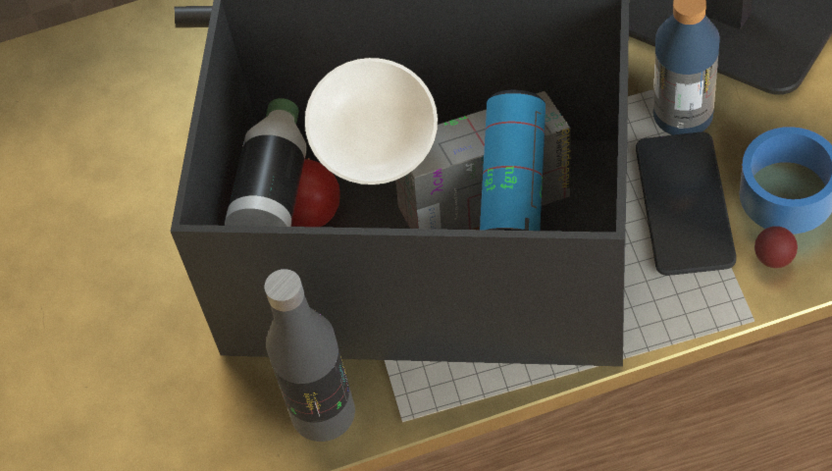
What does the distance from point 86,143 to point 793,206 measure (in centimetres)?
72.2

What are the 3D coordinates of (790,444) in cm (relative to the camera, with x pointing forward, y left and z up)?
(244.0, -53.6, -30.0)

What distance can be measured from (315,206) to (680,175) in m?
0.359

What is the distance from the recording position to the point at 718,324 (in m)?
1.588

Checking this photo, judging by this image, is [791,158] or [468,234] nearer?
[468,234]

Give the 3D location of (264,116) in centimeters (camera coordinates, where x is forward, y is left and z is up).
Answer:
(172.0, 15.3, 12.0)

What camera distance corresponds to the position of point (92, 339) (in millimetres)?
1648

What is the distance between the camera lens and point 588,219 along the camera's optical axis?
1.660 m

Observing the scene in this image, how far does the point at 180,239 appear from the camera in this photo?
1.447m

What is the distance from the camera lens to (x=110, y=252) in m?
1.700

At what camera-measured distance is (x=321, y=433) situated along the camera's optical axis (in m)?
1.550

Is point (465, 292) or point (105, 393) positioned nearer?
point (465, 292)

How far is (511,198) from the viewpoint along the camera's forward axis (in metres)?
1.488

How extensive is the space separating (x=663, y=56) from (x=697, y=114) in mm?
89

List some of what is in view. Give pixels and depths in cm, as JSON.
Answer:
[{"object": "bottle", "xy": [306, 361], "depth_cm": 144.3}]

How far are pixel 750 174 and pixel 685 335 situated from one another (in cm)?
16.8

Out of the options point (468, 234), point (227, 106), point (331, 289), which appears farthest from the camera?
point (227, 106)

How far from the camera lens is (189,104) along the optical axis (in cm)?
179.1
